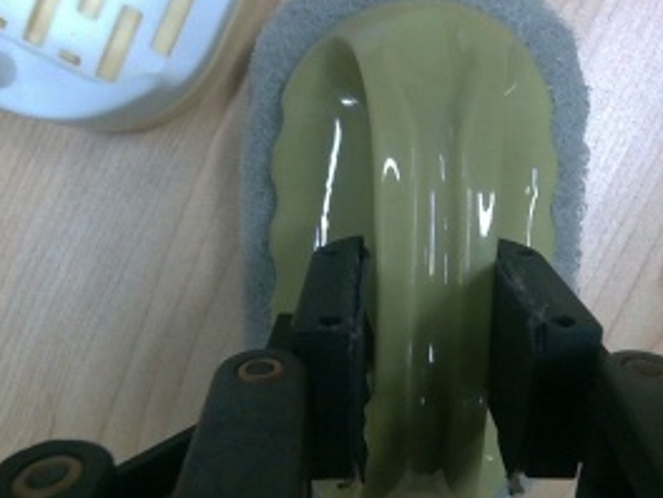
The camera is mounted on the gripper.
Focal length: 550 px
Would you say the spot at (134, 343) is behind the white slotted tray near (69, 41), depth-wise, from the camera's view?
Yes.

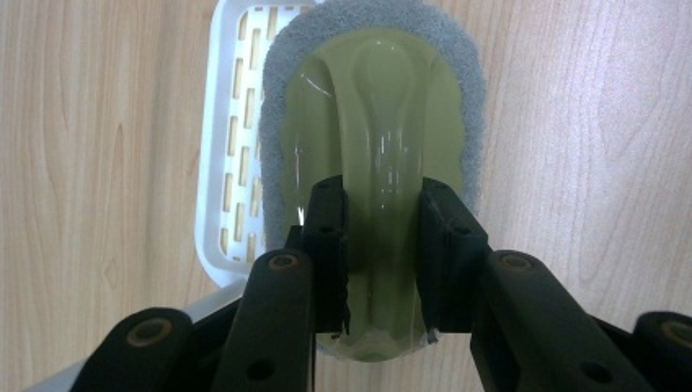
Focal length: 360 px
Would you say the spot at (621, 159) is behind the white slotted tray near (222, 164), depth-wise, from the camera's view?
No.

